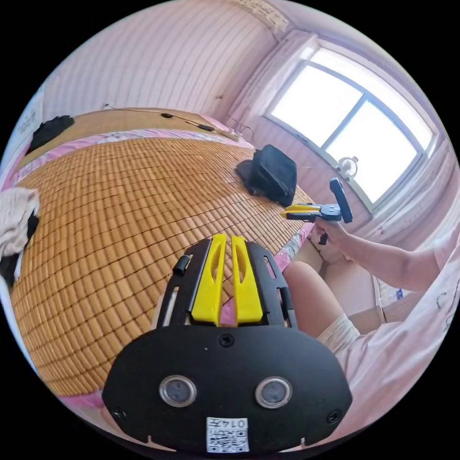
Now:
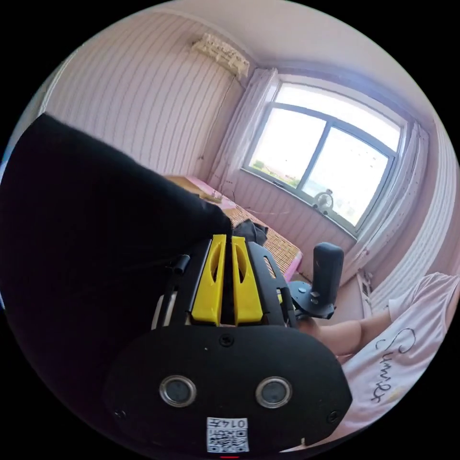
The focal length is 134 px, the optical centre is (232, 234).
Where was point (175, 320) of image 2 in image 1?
on the gripper
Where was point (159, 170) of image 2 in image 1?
[168, 108]
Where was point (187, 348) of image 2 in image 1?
on the gripper
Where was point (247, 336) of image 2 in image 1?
on the gripper
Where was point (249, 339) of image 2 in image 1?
on the gripper
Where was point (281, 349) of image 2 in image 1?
on the gripper
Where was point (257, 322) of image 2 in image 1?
on the gripper
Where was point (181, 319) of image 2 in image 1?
on the gripper
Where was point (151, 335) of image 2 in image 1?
on the gripper
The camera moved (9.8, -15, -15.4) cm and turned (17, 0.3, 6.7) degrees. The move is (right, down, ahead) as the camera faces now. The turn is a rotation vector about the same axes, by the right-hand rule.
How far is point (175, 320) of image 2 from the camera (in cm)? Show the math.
Match in image 1: it moves with the camera, so can't triangulate
Estimated depth ≈ 5.6 cm
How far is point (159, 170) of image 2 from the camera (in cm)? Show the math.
Match in image 1: (168, 108)
Lens distortion: too large to triangulate
Estimated depth ≈ 166.5 cm
